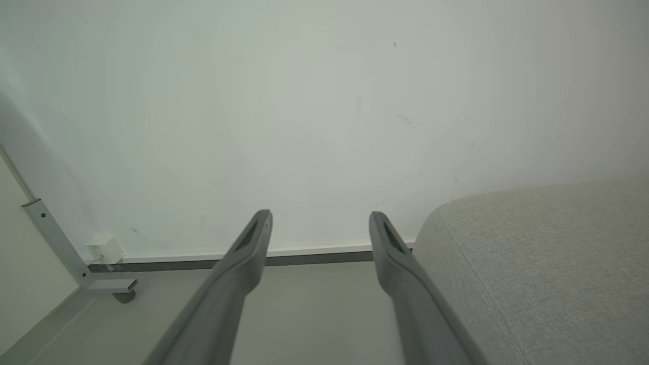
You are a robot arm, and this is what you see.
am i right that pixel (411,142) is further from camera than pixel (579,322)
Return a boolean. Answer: True
